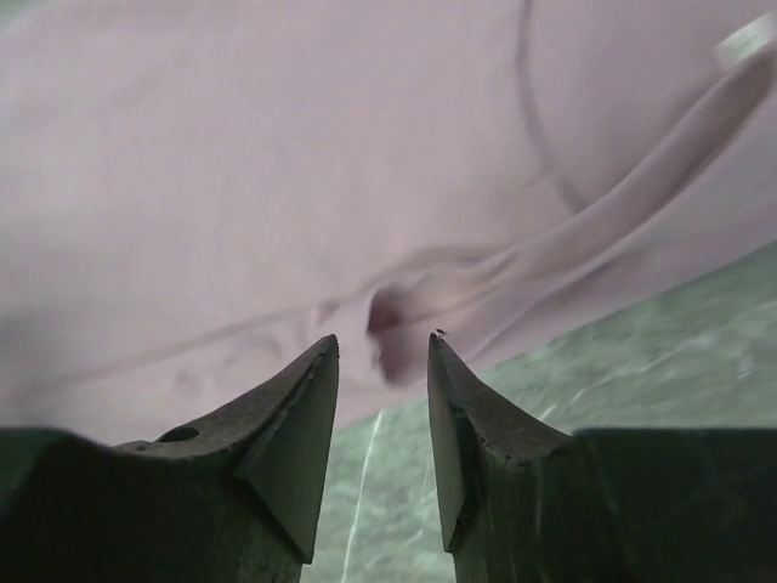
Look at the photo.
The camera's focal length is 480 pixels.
> Should the gripper head left in the camera's view if it wants to get sideways closer to the small white label at pixel x=732, y=49?
1) no
2) yes
1) no
> Camera's-eye view: which sideways move, right or left, would risk hitting the small white label at pixel x=732, y=49?
1) left
2) right
2) right
